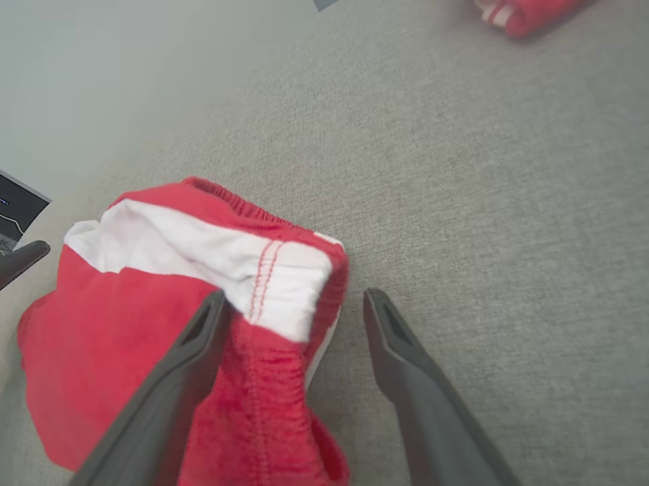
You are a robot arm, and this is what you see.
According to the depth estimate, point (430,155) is 15.5 cm from the camera.
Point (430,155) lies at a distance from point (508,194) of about 3.9 cm.
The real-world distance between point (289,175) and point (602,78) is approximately 14.0 cm.
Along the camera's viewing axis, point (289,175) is 19.5 cm out.
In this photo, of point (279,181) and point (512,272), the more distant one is point (279,181).
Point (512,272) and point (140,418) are 11.6 cm apart.
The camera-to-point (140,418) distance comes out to 5.8 cm.
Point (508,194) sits 13.0 cm from the camera.
